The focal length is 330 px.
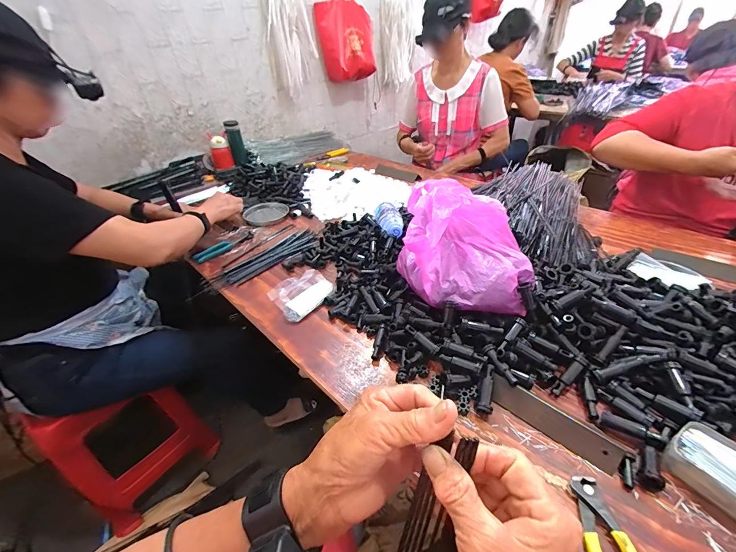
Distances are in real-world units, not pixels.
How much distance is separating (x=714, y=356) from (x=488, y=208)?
0.379 meters

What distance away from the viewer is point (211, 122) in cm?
138.8

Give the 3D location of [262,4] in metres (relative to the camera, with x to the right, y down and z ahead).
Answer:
(-0.407, -1.050, 1.264)

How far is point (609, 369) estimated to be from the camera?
466 millimetres

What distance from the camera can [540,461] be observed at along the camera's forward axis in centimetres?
40.5

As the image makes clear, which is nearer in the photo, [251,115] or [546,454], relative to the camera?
[546,454]

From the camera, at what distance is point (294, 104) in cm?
151.9

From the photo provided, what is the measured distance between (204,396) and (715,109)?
1636 mm

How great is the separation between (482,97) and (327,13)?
2.550 feet

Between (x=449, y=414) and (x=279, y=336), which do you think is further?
(x=279, y=336)

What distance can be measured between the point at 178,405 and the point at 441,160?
4.475 feet

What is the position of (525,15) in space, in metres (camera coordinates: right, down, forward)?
(0.728, -1.202, 1.507)

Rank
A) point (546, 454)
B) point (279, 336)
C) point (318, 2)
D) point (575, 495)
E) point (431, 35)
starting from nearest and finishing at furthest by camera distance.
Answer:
1. point (575, 495)
2. point (546, 454)
3. point (279, 336)
4. point (431, 35)
5. point (318, 2)

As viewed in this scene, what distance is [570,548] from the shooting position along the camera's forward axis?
0.604 feet

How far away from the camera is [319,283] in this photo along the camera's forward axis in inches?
26.91

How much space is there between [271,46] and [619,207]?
1458 mm

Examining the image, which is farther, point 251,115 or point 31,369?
point 251,115

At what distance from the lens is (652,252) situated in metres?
0.722

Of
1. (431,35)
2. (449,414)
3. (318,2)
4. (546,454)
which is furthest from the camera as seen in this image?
(318,2)

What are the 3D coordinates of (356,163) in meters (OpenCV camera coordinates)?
(-0.046, -0.462, 1.340)

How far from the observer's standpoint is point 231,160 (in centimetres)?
137.8

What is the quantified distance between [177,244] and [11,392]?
0.489m

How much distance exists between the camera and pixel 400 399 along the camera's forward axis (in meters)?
0.264
